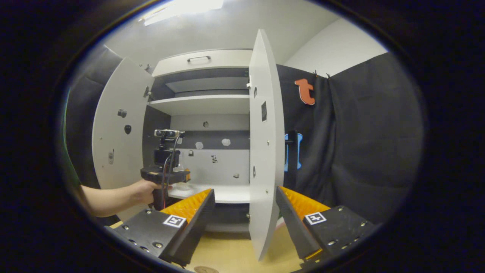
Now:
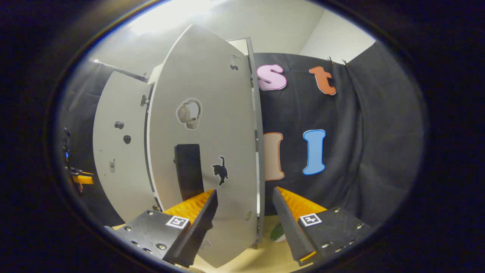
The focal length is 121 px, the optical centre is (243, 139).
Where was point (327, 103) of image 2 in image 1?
[306, 111]
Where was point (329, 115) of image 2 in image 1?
[306, 122]
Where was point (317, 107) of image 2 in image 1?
[297, 114]
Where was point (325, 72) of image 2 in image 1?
[308, 85]
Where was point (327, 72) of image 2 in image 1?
[310, 84]
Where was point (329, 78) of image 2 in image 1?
[310, 90]
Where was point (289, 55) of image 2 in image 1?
[279, 67]
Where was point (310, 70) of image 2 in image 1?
[295, 82]
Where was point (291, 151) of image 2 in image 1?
hidden
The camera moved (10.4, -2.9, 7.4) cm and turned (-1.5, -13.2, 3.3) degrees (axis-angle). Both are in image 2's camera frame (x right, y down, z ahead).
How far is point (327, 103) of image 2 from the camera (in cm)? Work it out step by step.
In image 1: (306, 111)
Lens distortion: too large to triangulate
Depth by eye ≈ 62.5 cm
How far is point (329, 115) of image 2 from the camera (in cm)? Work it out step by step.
In image 1: (306, 122)
Lens distortion: too large to triangulate
Depth by eye ≈ 62.4 cm
